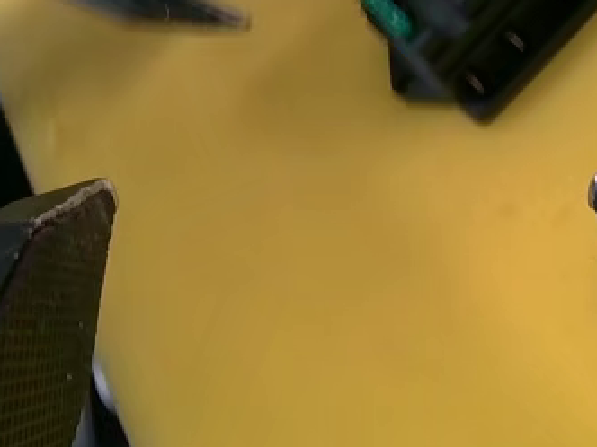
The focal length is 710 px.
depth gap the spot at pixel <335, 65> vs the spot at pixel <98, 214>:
5.3 inches
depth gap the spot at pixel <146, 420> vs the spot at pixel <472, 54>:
2.9 inches
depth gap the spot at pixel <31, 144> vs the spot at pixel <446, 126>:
5.2 inches
